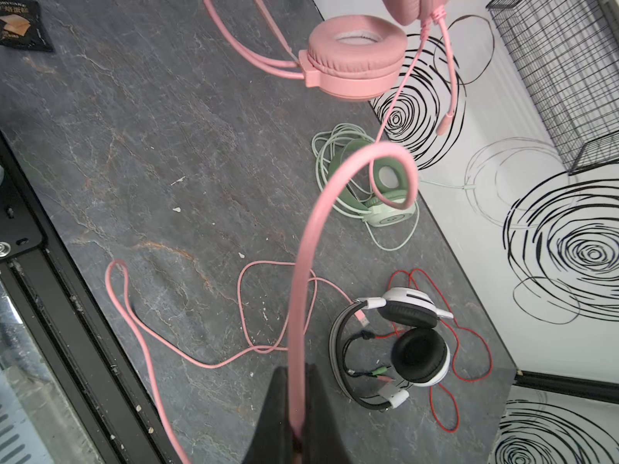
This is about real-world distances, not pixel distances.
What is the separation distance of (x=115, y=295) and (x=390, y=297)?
43.0 cm

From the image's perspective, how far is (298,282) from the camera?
0.087 metres

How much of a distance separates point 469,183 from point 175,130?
0.676m

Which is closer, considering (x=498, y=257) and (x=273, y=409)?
(x=273, y=409)

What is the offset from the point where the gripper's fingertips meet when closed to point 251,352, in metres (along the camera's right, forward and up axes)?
(-0.081, 0.291, -0.119)

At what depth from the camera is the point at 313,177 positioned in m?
0.539

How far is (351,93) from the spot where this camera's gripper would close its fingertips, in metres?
0.252

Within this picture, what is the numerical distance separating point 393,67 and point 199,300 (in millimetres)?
358

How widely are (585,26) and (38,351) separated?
87.0cm

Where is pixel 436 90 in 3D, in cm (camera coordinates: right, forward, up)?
(30.5, 64.3, 32.0)

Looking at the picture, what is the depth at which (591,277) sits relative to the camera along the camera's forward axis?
593mm

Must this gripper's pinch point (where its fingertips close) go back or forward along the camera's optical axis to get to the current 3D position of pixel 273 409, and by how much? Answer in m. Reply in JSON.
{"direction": "back", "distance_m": 0.024}

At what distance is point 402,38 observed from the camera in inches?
10.33

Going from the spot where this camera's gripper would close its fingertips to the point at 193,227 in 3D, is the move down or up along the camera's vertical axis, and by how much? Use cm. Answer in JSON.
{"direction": "up", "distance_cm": 5.6}

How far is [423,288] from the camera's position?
24.73 inches

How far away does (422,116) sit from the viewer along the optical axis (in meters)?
0.685

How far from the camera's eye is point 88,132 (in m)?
0.341

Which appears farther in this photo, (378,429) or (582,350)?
(582,350)

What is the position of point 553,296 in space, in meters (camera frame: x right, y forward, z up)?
(0.576, 0.653, -0.142)

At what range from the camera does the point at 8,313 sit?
258 millimetres

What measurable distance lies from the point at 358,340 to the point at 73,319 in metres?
0.431

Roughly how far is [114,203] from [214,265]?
15.6cm

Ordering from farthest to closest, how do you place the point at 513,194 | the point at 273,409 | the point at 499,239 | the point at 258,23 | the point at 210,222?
the point at 499,239 → the point at 513,194 → the point at 258,23 → the point at 210,222 → the point at 273,409

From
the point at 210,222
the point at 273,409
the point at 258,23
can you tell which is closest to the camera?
the point at 273,409

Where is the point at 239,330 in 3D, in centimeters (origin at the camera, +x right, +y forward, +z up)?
(-10.6, 38.4, -13.8)

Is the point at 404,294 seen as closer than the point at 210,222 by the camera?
No

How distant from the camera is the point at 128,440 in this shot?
0.940 feet
